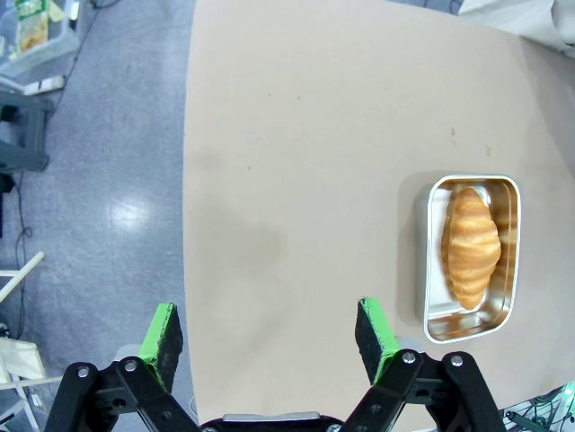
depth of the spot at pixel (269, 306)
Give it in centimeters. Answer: Depth: 37cm.
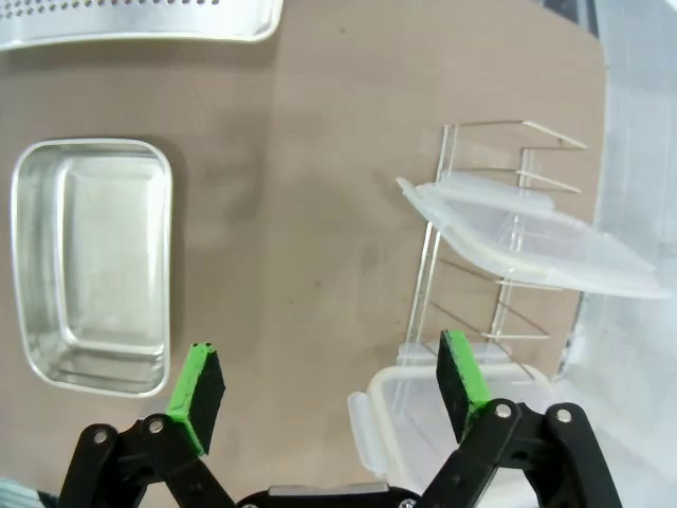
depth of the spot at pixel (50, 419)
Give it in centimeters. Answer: Depth: 28cm.
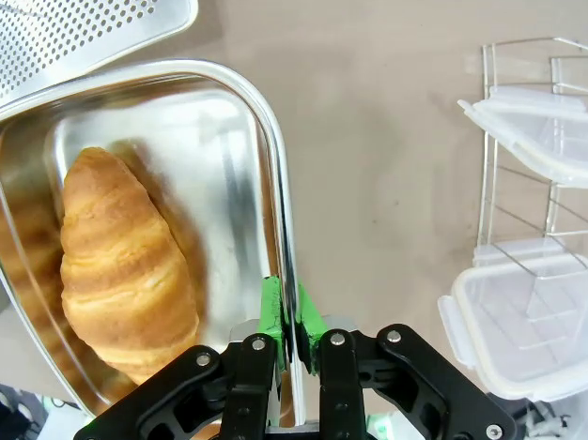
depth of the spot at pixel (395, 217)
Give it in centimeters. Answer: Depth: 31cm.
